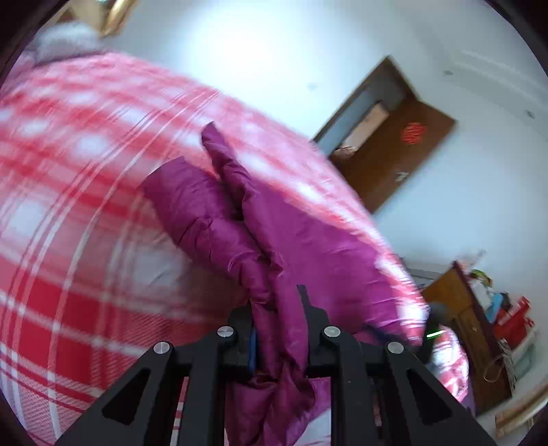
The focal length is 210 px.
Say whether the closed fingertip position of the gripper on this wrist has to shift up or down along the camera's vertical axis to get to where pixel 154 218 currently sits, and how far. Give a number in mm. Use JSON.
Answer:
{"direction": "up", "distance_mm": 51}

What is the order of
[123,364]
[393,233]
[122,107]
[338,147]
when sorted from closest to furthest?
[123,364], [122,107], [393,233], [338,147]

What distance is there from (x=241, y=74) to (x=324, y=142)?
7.748 feet

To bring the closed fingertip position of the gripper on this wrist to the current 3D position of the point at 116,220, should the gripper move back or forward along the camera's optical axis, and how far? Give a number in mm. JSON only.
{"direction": "forward", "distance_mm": 34}

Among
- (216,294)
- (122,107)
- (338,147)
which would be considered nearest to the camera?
(216,294)

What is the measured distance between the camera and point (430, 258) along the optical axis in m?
1.503

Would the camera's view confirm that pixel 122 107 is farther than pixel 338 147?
No

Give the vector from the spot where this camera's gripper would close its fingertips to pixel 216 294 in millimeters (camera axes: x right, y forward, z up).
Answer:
(-57, 59, -23)

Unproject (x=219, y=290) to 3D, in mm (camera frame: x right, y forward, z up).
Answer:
(-55, 194, -55)

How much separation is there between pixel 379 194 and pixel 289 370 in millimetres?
2289

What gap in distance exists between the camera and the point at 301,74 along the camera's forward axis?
164.0 centimetres

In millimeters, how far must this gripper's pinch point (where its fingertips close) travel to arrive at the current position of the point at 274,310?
38

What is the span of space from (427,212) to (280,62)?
1988 mm

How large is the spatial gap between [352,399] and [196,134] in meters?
0.465

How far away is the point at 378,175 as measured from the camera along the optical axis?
208.9cm

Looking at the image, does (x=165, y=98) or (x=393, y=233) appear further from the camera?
(x=393, y=233)

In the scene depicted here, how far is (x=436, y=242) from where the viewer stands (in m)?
1.483

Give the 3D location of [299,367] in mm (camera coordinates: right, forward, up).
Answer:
(9, 69, -51)

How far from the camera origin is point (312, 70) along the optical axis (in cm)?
161.0

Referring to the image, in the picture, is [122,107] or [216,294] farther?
[122,107]

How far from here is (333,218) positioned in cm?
50.9

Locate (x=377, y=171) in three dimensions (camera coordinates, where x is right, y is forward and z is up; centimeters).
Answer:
(114.6, 211.1, 70.1)

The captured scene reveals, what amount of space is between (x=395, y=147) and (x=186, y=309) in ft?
8.236

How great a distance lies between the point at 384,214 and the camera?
6.562ft

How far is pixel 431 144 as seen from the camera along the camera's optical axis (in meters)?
1.567

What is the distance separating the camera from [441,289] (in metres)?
0.915

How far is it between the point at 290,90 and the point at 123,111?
1953 millimetres
